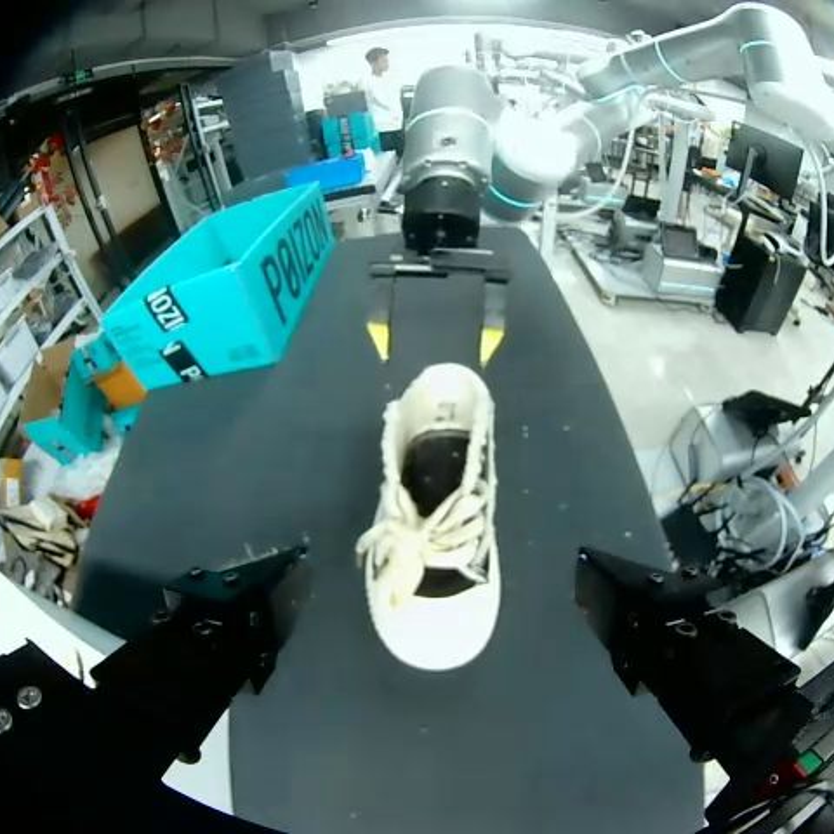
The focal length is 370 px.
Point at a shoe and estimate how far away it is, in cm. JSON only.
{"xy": [428, 560], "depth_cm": 21.4}
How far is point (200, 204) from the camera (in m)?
1.591
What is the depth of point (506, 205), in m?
0.440
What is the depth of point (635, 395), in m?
1.364
